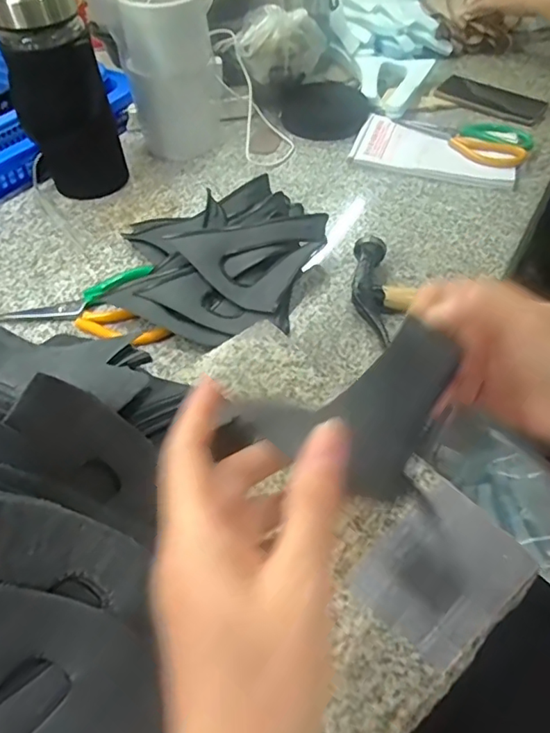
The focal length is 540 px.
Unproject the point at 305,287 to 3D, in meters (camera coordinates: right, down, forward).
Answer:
(0.033, -0.085, 0.568)

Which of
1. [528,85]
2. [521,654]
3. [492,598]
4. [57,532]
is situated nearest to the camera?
[57,532]

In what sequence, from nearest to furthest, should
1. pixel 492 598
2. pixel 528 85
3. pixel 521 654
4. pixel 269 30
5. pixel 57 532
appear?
pixel 57 532, pixel 492 598, pixel 521 654, pixel 269 30, pixel 528 85

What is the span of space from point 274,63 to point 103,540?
0.69 metres

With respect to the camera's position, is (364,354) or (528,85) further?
(528,85)

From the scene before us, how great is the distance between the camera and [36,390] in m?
0.31

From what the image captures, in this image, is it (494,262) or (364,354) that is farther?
(494,262)

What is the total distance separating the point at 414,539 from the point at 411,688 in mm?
81

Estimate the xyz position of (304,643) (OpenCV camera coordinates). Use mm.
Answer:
(11, 94, 198)

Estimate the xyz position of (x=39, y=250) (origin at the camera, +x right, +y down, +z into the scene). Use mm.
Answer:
(-267, -134, 628)

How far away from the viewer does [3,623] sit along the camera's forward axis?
0.28 meters

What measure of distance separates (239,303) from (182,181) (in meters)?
0.26

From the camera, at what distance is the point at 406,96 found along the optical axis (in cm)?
77.3

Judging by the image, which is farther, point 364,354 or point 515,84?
point 515,84

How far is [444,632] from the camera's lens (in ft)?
1.07

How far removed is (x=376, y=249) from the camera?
56.1cm

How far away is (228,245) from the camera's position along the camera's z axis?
56.5 cm

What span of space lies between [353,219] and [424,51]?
0.48 metres

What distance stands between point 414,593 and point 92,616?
0.596ft

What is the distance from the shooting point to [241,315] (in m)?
0.54

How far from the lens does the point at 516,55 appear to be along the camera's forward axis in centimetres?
89.0

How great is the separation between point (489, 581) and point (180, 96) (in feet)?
2.15

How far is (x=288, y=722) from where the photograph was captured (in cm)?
19.1
